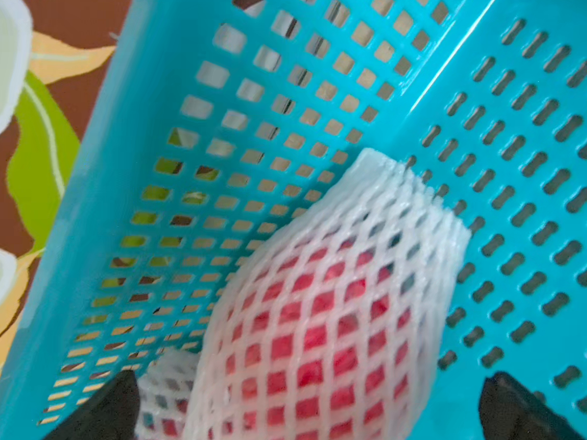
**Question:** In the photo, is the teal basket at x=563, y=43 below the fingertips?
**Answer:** no

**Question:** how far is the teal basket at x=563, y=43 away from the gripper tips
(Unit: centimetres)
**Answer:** 13.6

